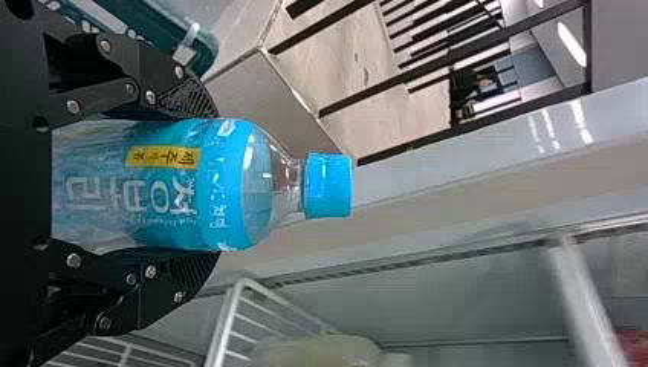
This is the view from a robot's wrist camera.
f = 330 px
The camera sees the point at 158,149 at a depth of 14.5 centimetres.
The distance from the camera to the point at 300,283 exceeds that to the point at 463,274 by 5.4 centimetres.
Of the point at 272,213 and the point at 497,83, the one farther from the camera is the point at 497,83.
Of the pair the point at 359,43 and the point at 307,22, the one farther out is the point at 359,43.
